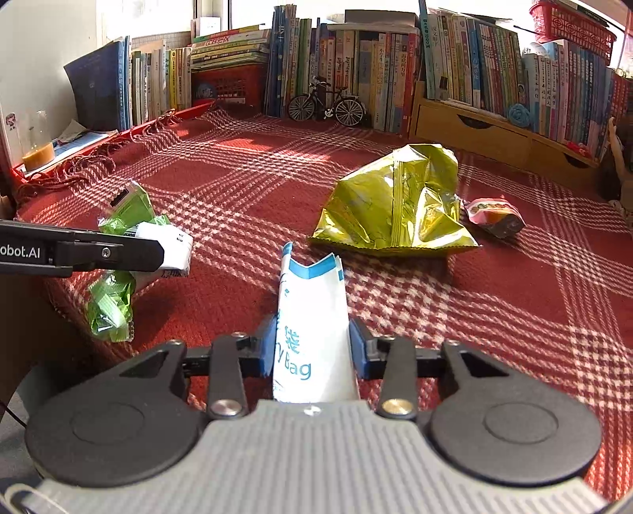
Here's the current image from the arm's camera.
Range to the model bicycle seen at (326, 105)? Approximately 63.5 centimeters.
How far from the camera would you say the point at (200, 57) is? 64.1 centimeters from the camera.
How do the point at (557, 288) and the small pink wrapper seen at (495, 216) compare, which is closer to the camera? The point at (557, 288), by the look of it.
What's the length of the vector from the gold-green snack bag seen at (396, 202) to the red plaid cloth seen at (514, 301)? They're about 13.6 centimeters apart.
